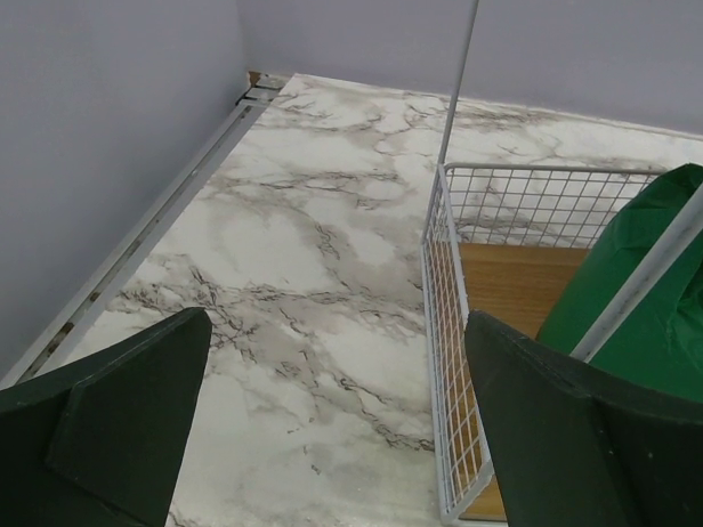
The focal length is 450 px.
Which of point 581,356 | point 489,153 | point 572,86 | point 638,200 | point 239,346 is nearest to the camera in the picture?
point 581,356

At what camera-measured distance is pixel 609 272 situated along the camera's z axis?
0.631ft

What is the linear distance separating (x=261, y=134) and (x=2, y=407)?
1.377 feet

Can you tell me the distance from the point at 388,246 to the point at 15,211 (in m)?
0.259

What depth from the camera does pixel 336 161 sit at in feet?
1.410

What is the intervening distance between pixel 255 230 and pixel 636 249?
26.7cm

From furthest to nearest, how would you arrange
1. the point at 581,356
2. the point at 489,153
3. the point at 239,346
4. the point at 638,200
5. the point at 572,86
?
the point at 572,86 → the point at 489,153 → the point at 239,346 → the point at 638,200 → the point at 581,356

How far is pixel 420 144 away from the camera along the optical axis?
1.489 ft

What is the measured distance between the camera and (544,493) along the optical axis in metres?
0.086

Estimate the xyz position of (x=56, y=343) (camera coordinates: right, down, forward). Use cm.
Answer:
(-20.9, 5.7, 31.2)

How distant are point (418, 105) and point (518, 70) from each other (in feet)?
0.382

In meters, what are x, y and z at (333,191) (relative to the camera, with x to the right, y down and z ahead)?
(-0.016, -0.064, 0.399)

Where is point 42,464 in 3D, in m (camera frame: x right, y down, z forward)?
(-0.049, 0.032, 0.069)

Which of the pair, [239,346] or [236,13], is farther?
[236,13]

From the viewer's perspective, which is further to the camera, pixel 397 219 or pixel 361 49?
pixel 361 49

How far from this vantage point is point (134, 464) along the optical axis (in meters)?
0.098

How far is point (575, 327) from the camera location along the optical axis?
0.221 meters

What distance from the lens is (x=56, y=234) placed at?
321mm

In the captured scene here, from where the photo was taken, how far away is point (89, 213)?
13.74 inches

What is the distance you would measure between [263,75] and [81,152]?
0.295 meters

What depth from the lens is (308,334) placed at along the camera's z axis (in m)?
0.299

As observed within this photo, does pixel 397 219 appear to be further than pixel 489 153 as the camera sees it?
No

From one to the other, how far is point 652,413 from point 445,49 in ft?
1.679
